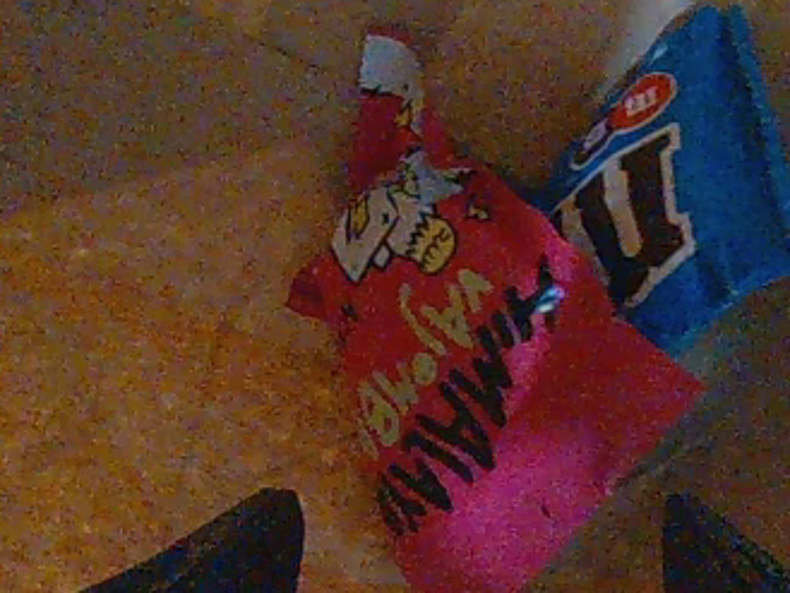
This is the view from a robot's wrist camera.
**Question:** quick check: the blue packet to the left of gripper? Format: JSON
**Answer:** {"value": false}

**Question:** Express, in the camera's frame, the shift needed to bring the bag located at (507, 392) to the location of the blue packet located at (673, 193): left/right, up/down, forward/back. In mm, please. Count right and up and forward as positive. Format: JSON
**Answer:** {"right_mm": 25, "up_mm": 30, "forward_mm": -18}

